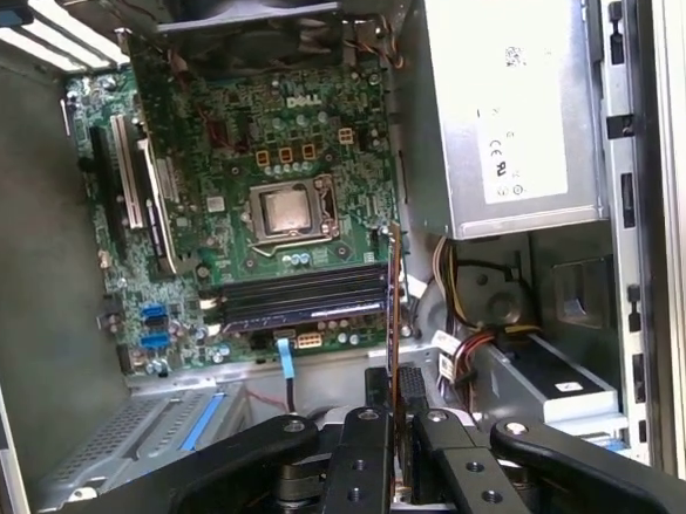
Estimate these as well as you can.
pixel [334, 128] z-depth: 368 millimetres.
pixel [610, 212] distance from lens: 227 millimetres.
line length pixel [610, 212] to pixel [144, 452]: 306 millimetres.
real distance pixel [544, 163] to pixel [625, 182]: 39 millimetres.
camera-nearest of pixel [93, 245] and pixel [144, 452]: Pixel [144, 452].
